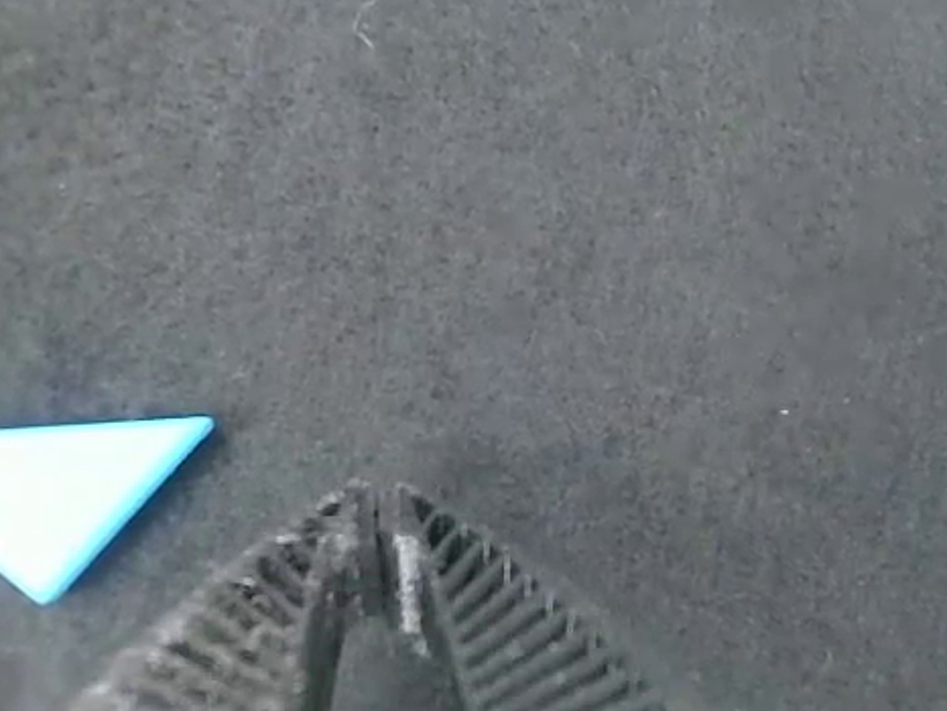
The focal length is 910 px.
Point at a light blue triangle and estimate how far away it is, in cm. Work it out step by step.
Pixel: (37, 500)
Edges: (31, 427), (42, 601)
Apparent span = √((42 - 31)² + (601 - 427)²) = 174 px
True span ≈ 2.4 cm
Distance = focal length · true span / apparent span = 910 · 2.4 / 174 = 12.6 cm
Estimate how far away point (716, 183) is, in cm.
15.8
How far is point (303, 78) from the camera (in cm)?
14.8
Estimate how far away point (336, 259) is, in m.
0.146
